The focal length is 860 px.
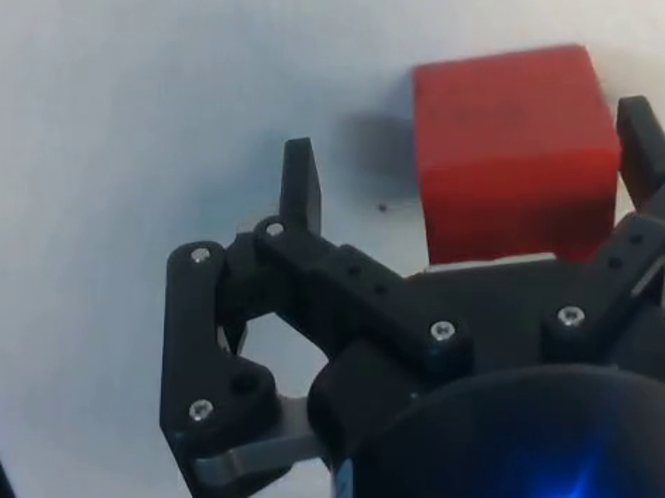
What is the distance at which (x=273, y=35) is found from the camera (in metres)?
0.248

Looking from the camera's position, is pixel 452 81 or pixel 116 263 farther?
pixel 116 263

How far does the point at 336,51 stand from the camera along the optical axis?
9.80 inches

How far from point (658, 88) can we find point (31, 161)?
195 mm

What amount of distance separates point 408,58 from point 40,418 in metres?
0.221

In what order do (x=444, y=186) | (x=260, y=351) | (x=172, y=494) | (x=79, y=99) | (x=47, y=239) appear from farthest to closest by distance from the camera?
(x=172, y=494)
(x=260, y=351)
(x=47, y=239)
(x=79, y=99)
(x=444, y=186)

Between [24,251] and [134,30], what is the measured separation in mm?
98

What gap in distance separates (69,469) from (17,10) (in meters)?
0.210

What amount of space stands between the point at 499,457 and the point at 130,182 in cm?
20.0

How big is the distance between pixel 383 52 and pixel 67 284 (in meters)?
0.146

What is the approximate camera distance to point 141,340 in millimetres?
328

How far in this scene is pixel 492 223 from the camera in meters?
0.215

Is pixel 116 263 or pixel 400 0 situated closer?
pixel 400 0

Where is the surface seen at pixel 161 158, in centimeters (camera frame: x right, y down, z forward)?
(-5.4, -2.9, 27.7)

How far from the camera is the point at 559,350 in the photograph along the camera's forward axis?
0.134 meters

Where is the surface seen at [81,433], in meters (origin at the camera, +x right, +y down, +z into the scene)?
(-0.105, 0.077, 0.365)

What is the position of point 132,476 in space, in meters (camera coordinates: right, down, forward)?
(-0.088, 0.100, 0.380)

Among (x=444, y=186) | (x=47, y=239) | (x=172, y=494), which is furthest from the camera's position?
(x=172, y=494)

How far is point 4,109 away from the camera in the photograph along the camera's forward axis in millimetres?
271

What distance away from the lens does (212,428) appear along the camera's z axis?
5.66 inches

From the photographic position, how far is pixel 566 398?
11.6 centimetres

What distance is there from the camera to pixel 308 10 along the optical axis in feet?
0.795

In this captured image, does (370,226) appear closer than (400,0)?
No
